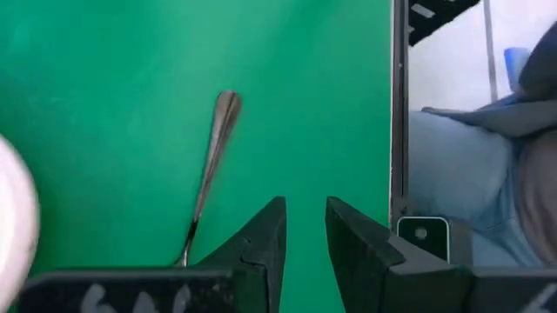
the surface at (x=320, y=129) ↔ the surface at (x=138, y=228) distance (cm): 17.7
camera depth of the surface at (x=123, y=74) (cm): 20.4
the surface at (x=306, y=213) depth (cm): 24.4
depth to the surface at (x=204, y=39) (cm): 24.5
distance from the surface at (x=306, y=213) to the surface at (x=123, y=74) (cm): 18.0
